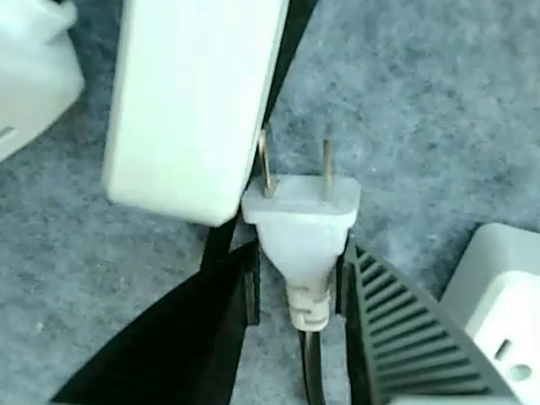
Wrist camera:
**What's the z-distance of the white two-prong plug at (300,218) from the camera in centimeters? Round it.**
Around 11 cm.

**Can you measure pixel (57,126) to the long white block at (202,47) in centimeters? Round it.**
Around 6 cm.

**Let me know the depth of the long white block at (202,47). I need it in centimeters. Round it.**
Around 7 cm.

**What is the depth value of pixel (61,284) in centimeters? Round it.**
Around 14 cm.

